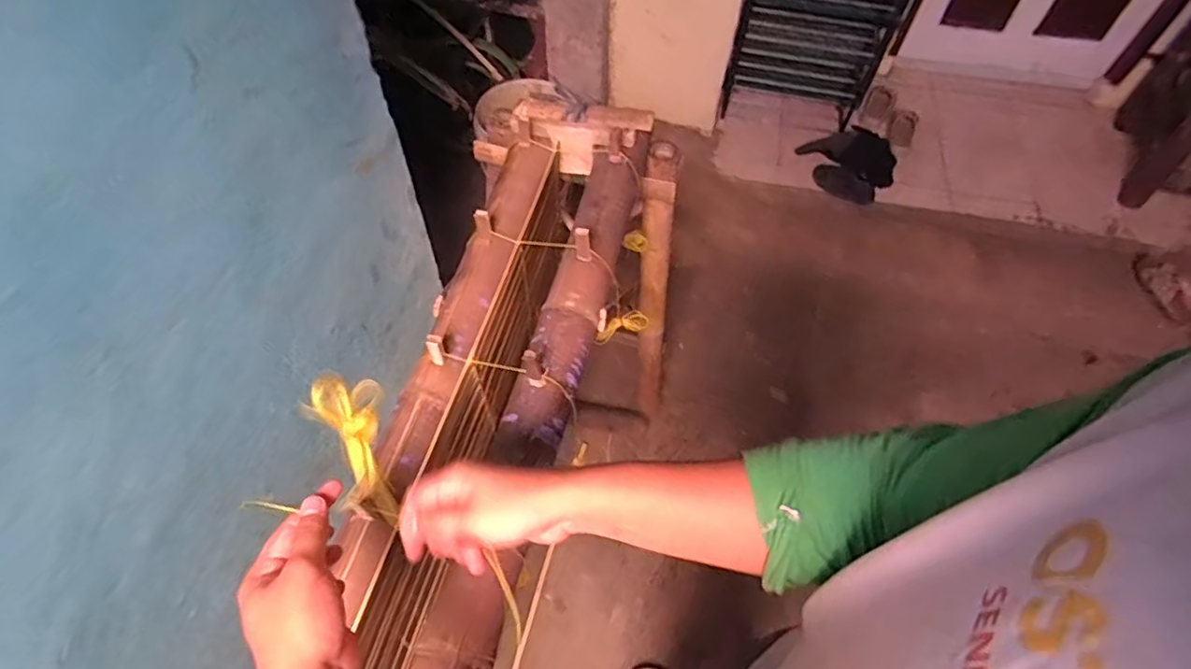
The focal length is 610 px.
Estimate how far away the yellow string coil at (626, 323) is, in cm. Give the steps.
Opposite edges: (596, 336), (648, 320)
True size: about 8.1 cm
Apparent size = sqrt((648 - 596)^2 + (336 - 320)^2) = 54 px
Depth = focal length * true size / apparent size = 610 * 8.1 / 54 = 91.5 cm
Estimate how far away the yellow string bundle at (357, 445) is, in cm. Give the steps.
Opposite edges: (369, 379), (389, 525)
True size: about 11.3 cm
Apparent size = sqrt((389 - 369)^2 + (525 - 379)^2) = 147 px
Depth = focal length * true size / apparent size = 610 * 11.3 / 147 = 46.9 cm
